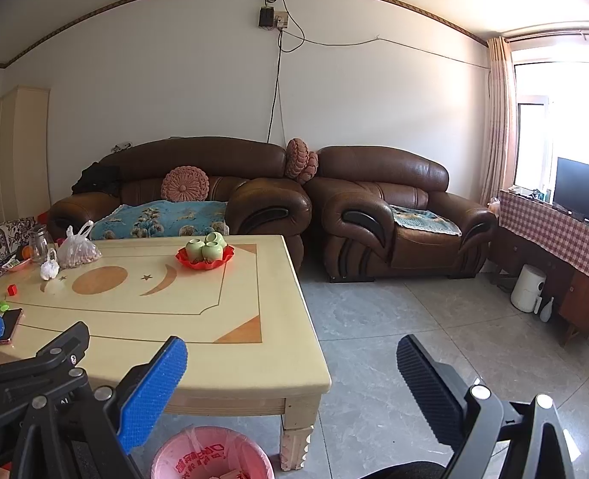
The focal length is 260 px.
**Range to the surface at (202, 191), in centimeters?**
183.2 cm

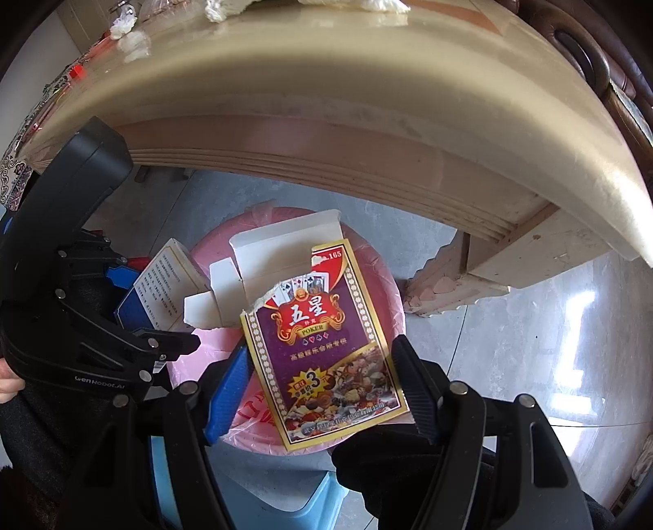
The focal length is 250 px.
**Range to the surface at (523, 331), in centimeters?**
45.3 cm

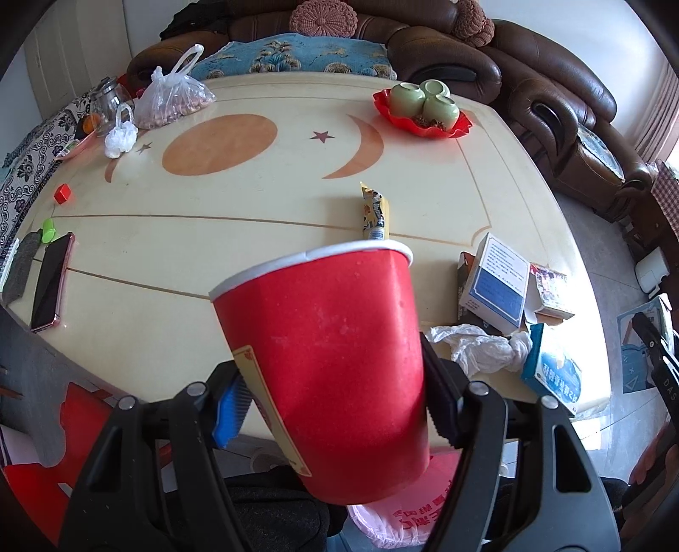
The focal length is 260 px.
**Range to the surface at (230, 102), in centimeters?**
45.0 cm

